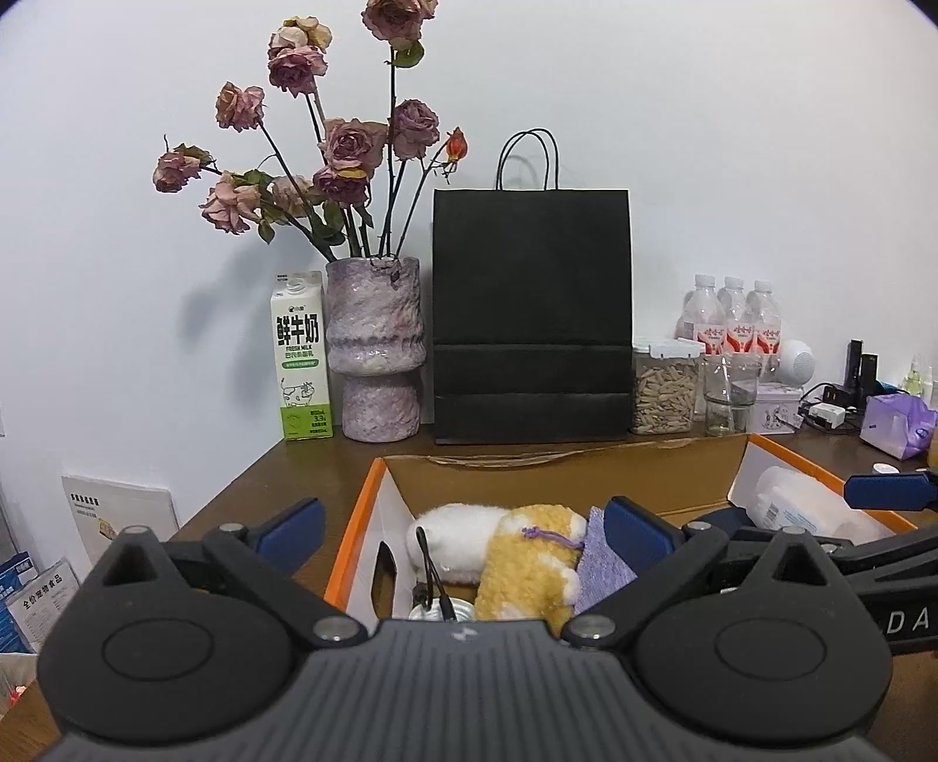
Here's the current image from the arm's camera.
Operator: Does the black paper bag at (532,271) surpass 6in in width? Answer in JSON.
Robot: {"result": true}
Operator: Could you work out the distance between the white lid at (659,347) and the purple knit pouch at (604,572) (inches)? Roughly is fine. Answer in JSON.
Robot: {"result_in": 15}
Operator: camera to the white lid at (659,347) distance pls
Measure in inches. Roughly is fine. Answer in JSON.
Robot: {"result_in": 21}
